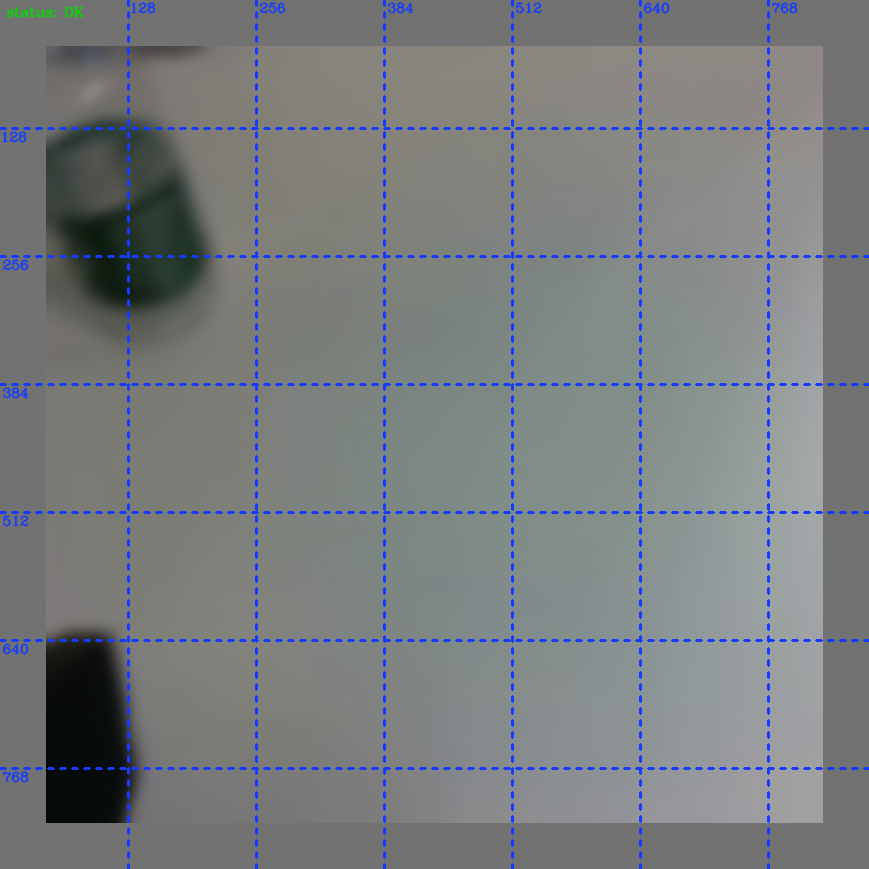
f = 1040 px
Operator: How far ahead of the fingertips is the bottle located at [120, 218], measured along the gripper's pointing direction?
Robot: Roughly 29.2 centimeters.
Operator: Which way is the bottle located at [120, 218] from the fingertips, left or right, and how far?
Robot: Left: 14.7 centimeters.
